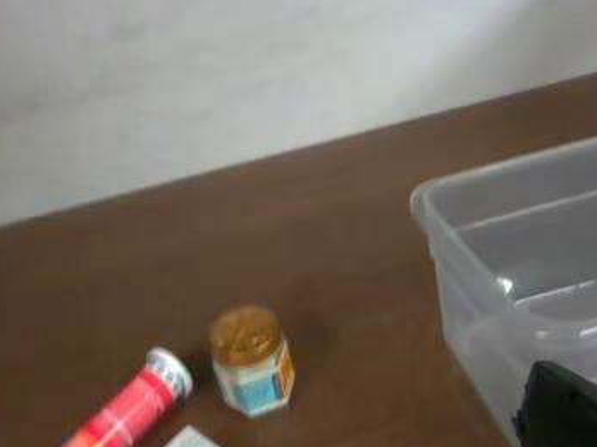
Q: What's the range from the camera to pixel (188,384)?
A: About 332 mm from the camera.
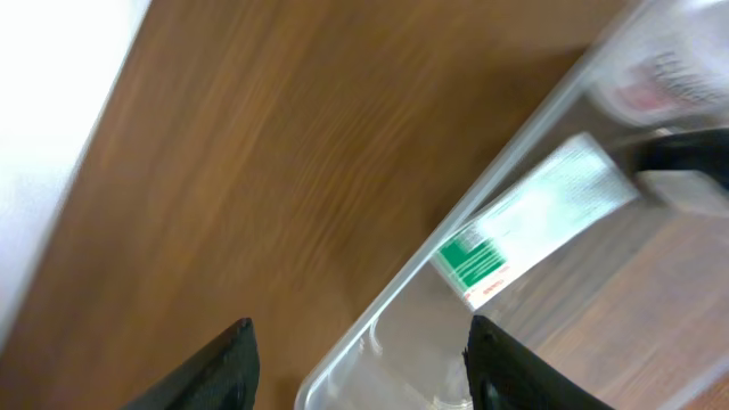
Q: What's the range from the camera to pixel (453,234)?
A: About 249 mm from the camera.
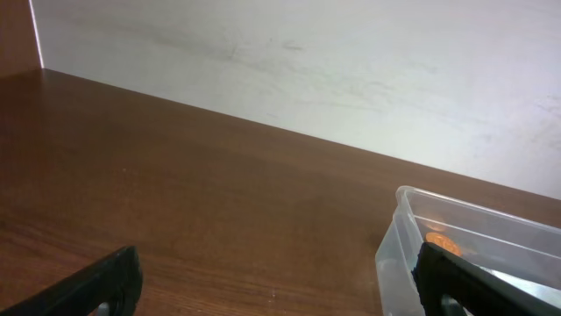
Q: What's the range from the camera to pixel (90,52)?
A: About 599 mm from the camera.
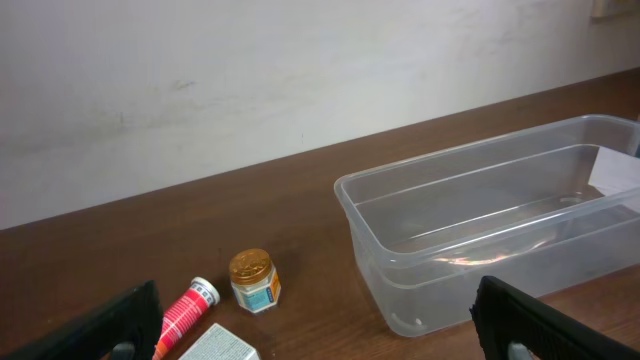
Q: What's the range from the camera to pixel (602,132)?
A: About 355 mm from the camera.
